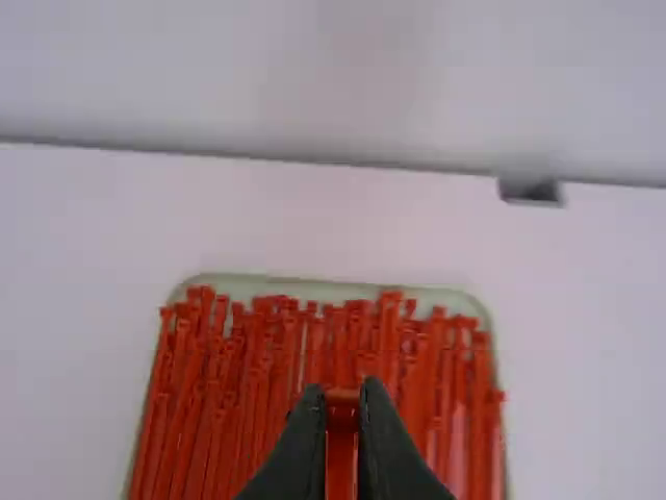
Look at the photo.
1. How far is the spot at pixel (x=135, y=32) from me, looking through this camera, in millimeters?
roughly 298 mm
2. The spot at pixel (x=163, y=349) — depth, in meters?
roughly 0.301 m
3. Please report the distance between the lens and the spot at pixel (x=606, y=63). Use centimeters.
roughly 30.6 cm
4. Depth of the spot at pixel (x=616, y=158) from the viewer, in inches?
roughly 15.8 in
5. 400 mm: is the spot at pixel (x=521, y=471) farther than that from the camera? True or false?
false
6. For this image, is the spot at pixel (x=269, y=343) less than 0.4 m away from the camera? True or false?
true
